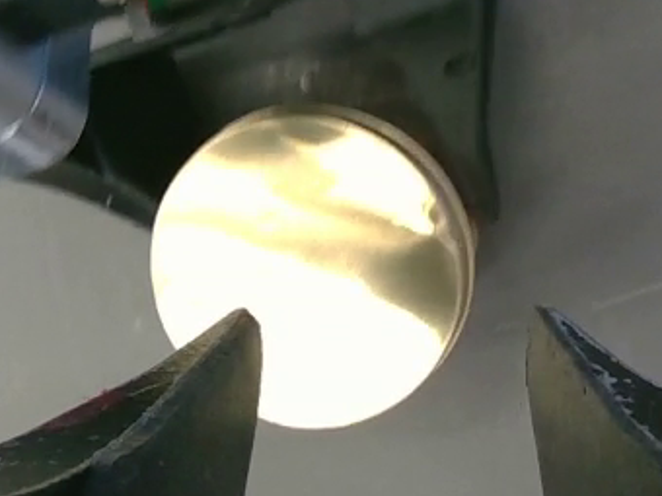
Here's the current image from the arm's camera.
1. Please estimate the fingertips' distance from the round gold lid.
5.0 centimeters.
